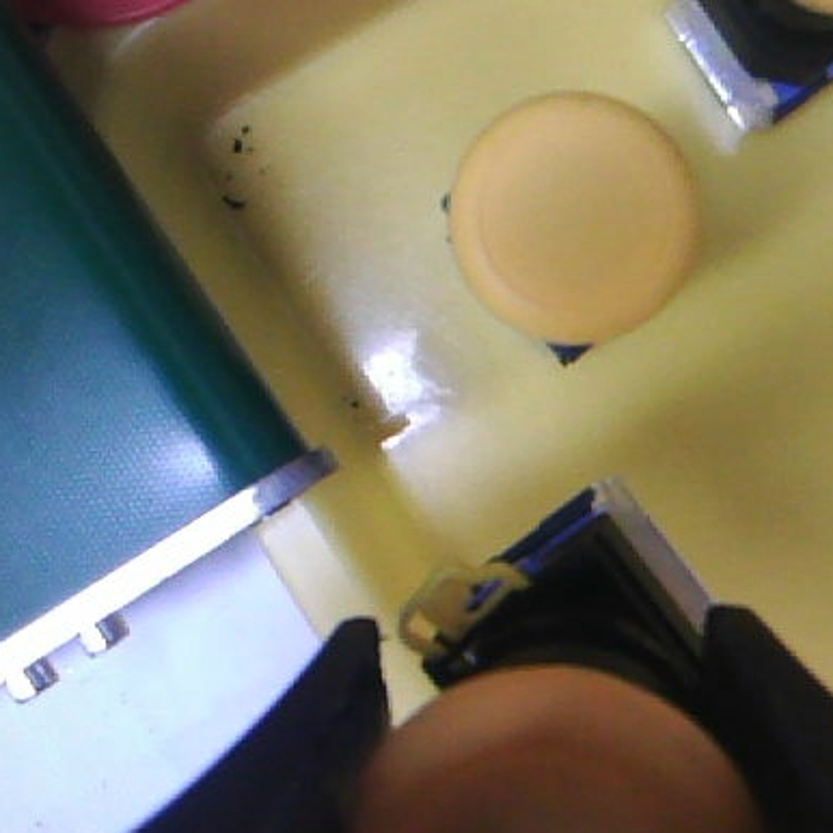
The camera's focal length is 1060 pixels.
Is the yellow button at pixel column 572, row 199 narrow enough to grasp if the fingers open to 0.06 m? yep
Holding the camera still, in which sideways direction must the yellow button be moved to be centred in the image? left
